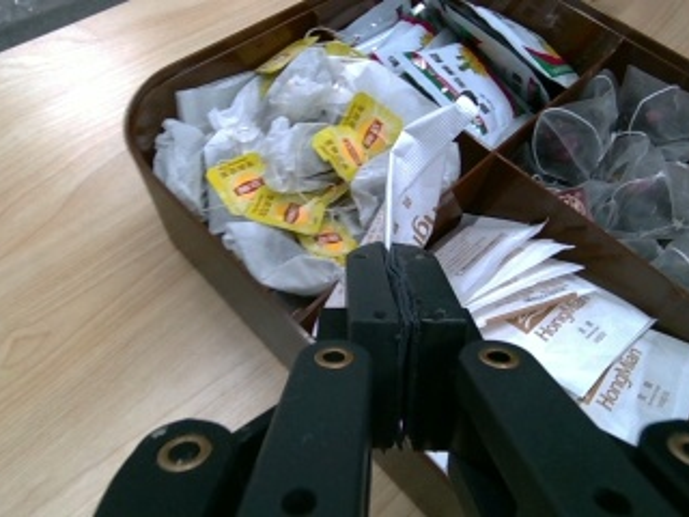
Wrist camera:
estimated 3D distance, the point at <524, 186> to the point at <683, 26> - 13 inches
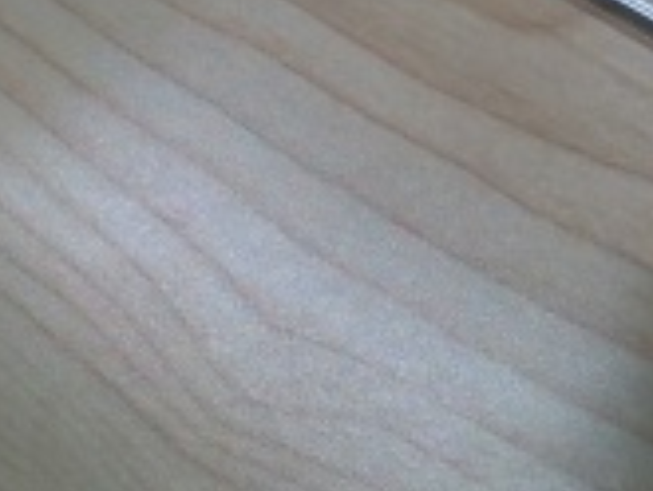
estimated 3D distance, the point at <89, 100> to the point at <219, 445> - 2 inches
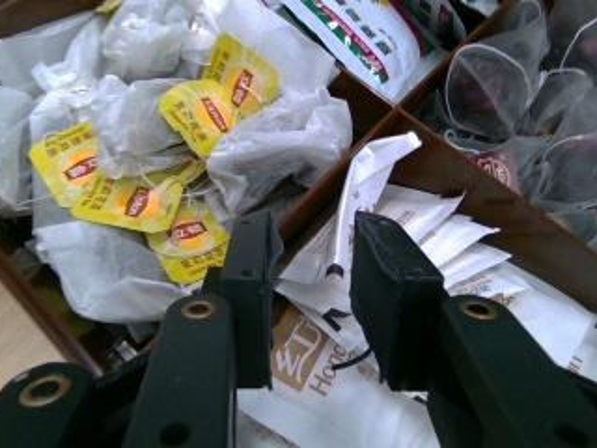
estimated 3D distance, the point at <109, 172> to the point at <243, 19> - 3 inches
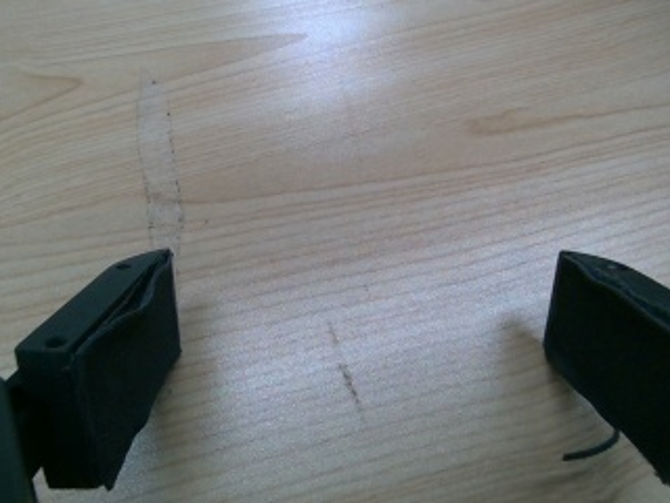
estimated 3D distance, the point at <467, 334> to the point at <277, 466> - 2 inches
